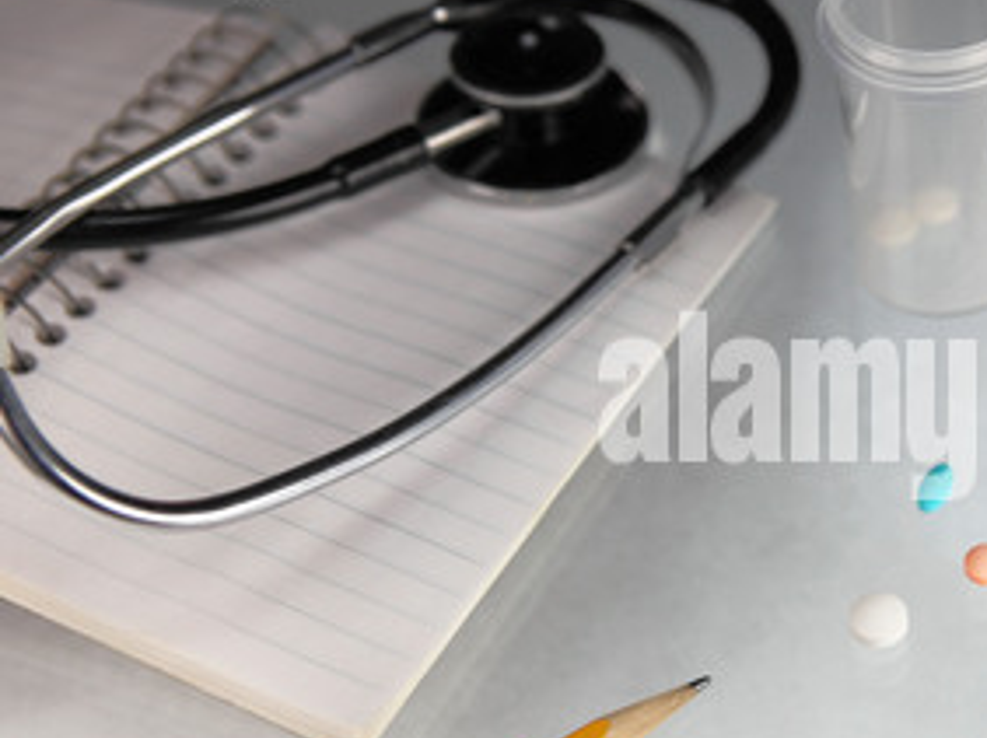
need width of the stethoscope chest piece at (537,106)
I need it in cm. 3.8 centimetres
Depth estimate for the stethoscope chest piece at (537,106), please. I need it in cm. That's 57.5 centimetres.
